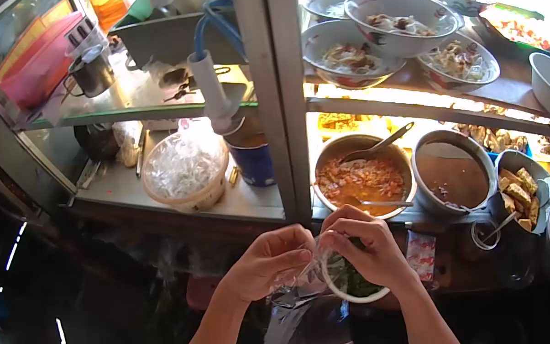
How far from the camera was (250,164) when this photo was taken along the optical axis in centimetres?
67.3

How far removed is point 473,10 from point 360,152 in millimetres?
436

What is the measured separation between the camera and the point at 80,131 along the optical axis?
0.765m

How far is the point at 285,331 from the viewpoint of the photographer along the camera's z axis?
11.40 inches

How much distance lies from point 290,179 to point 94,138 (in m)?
0.675

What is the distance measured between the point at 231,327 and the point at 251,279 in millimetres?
89

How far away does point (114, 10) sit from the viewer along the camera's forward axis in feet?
1.957

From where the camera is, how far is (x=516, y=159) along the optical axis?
0.581m

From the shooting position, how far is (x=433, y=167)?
0.602 metres

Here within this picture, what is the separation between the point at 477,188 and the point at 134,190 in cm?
93.6

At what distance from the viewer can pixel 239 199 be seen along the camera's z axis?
72.5 cm

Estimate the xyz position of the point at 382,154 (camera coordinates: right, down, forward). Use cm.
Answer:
(26.1, -4.4, 65.3)

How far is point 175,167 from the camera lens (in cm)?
66.6

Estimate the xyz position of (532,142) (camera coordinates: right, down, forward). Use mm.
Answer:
(900, -105, 669)

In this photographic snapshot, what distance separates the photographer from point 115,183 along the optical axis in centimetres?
80.0

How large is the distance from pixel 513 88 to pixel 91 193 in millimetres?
1155

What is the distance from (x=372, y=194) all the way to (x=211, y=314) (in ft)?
1.422

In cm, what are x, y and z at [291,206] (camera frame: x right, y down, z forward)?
(3.5, 7.3, 59.1)
